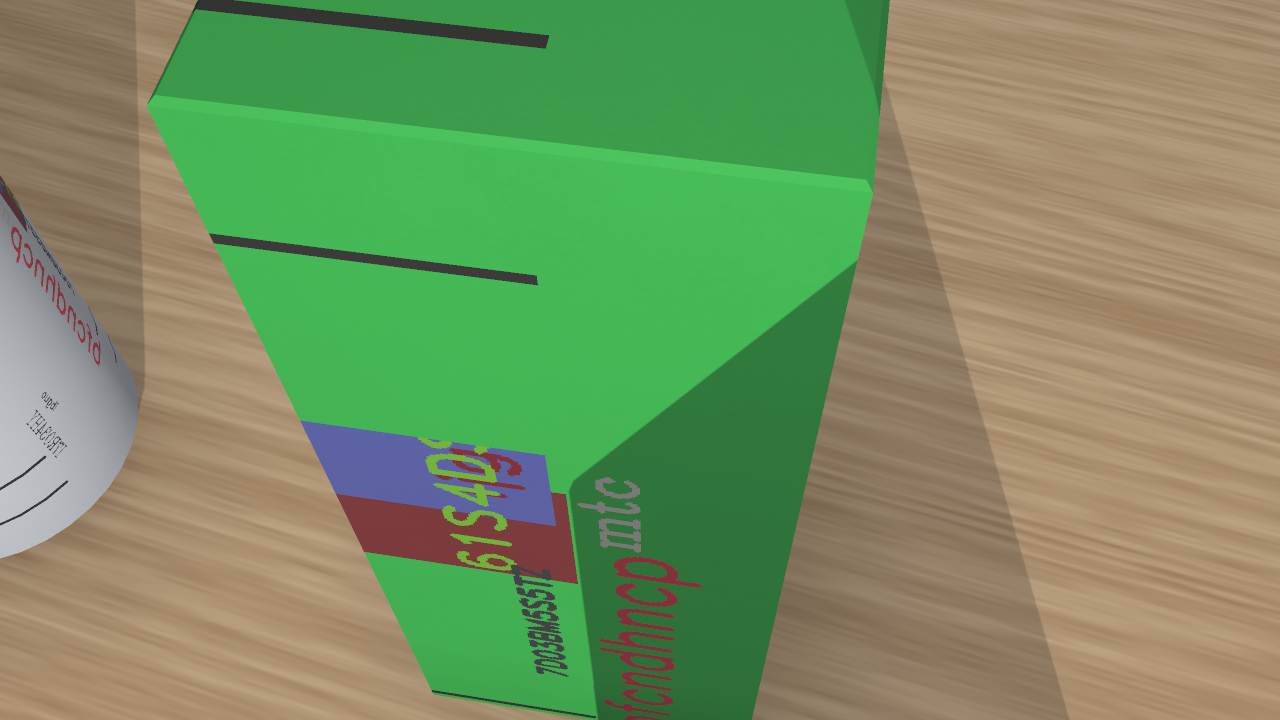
The range from the camera to the point at (504, 139) is 4.8 inches.
A straight line from the point at (504, 139) to the point at (54, 150) would be 11.9 inches long.
In the depth comparison of the point at (291, 48) and the point at (54, 150), the closer one is the point at (291, 48).
Relative to the camera, the point at (721, 530) sits at a depth of 7.4 inches.
The distance from the camera to the point at (517, 400) comes out to 6.5 inches.
